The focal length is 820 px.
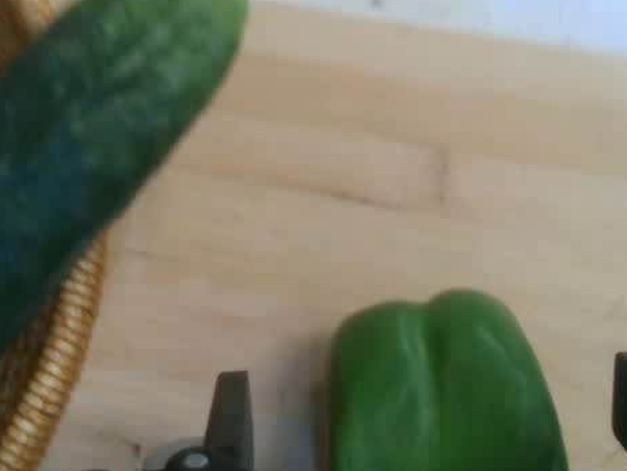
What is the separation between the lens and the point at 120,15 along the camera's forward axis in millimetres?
167

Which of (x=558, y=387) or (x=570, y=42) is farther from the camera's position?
(x=570, y=42)

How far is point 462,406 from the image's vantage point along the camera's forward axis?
20.7 centimetres

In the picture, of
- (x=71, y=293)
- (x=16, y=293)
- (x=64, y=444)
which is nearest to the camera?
(x=16, y=293)

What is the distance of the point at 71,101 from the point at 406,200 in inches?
5.72

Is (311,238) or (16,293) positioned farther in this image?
(311,238)

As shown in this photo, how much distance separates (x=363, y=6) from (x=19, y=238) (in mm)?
187

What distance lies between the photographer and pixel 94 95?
16.7 centimetres

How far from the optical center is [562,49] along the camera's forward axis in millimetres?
305

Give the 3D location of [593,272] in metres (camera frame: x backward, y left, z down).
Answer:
(-0.281, -0.094, 0.012)

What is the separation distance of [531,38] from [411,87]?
0.051 meters

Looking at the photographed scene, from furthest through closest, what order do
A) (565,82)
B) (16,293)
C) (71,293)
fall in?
(565,82), (71,293), (16,293)

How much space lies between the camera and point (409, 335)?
21.6 centimetres

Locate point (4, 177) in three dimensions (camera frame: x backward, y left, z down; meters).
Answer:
(-0.165, 0.062, -0.012)

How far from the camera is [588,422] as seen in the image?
10.54 inches

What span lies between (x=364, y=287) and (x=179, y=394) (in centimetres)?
7.1

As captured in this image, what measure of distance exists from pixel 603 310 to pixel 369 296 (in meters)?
0.077

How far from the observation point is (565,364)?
272 millimetres

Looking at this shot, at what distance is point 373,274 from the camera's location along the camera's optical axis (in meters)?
0.278

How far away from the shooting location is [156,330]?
270mm

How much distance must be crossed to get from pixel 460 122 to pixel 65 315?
161 millimetres

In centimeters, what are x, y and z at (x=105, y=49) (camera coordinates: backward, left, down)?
(-16.7, 4.2, -3.8)
